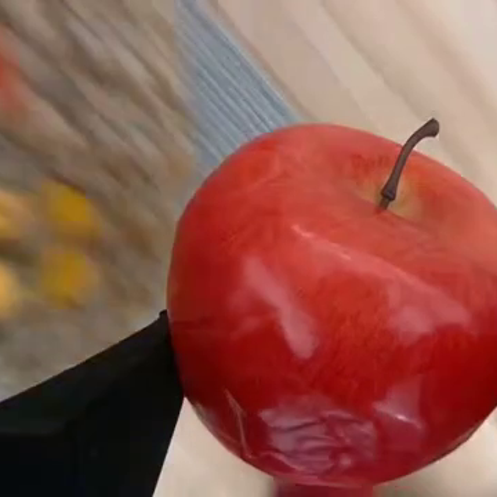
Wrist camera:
Prompt: At what distance from the camera does the red apple appear?
Response: About 7.3 centimetres.

Prompt: How far up or down in the gripper frame must the TCP shift to be aligned with the red apple?
Response: 2.3 centimetres up.

